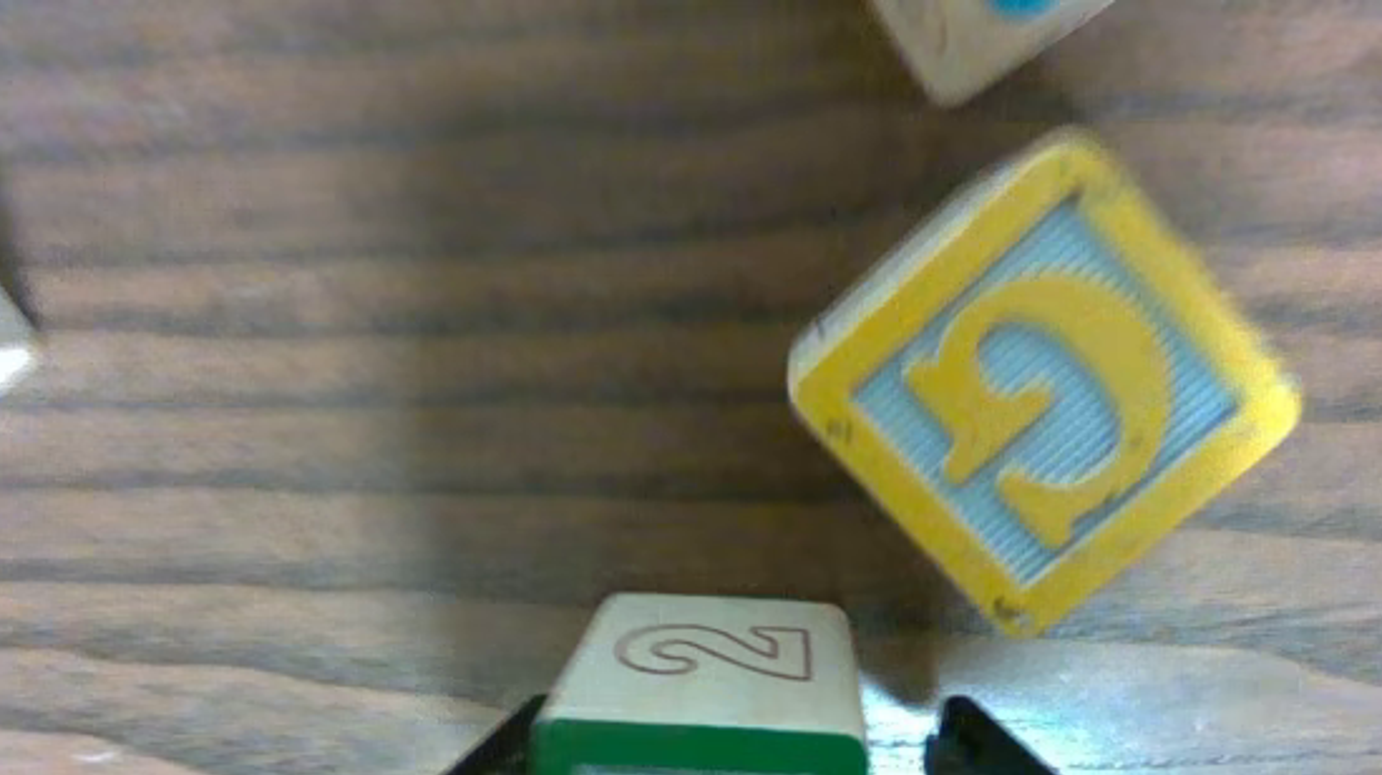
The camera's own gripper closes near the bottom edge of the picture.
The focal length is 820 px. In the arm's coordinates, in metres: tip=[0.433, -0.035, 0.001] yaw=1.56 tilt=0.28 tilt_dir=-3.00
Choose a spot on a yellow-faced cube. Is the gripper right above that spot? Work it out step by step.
Yellow-faced cube: pixel (1043, 391)
Going straight down, the gripper lands at: (735, 742)
Gap right in the picture: about 0.026 m
Gap up in the picture: about 0.043 m
Picture right, in the arm's axes = (cos(yaw), sin(yaw)) = (cos(1.56), sin(1.56)) = (0.011, 1.000)
Picture up, in the arm's axes = (-sin(yaw), cos(yaw)) = (-1.000, 0.011)
Move = gap right * picture right + gap up * picture up = 0.026 * (0.011, 1.000) + 0.043 * (-1.000, 0.011) = (-0.043, 0.026) m
Target = tip + move = (0.433, -0.035) + (-0.043, 0.026) = (0.390, -0.009) m
Length of the move = sqrt((-0.043)^2 + 0.026^2) = 0.050 m
Lined up (within 0.02 m)? 0.050 >= 0.02, so no
